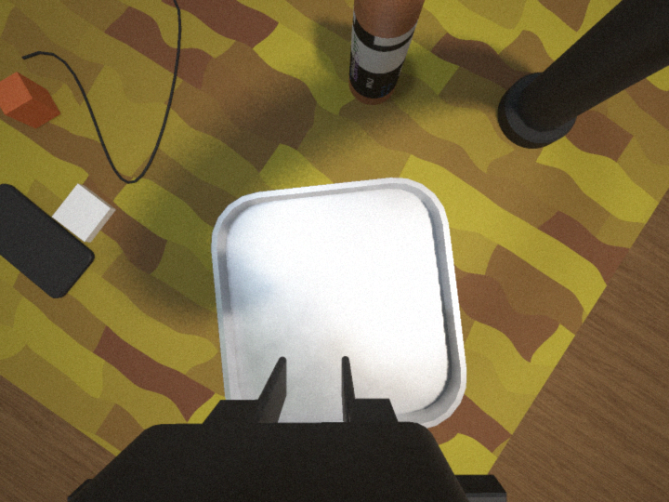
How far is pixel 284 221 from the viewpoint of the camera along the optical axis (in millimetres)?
364

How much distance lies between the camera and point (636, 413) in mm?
1097

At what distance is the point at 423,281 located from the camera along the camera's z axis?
14.17 inches

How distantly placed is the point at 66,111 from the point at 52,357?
31.9cm

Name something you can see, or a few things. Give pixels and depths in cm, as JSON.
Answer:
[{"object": "cube", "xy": [26, 100], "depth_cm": 33.6}, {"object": "tray", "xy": [340, 298], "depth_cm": 36.0}, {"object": "phone", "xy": [40, 244], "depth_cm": 35.9}, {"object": "tile", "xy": [84, 213], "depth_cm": 35.9}, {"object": "bottle", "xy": [380, 46], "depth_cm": 27.0}]

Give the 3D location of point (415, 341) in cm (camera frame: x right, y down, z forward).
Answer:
(10.2, 11.3, 35.7)

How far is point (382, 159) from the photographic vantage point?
14.52 inches

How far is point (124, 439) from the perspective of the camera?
0.358 metres

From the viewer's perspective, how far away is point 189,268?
1.199ft

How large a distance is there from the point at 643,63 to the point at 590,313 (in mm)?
1238

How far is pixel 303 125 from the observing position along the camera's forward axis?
0.371 meters

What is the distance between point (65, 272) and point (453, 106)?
1.765ft

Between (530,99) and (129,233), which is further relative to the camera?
(129,233)

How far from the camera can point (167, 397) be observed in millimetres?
360

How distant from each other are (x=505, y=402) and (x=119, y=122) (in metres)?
0.612

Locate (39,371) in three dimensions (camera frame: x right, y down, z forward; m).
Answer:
(-0.374, 0.153, 0.362)

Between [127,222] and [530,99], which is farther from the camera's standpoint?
[127,222]
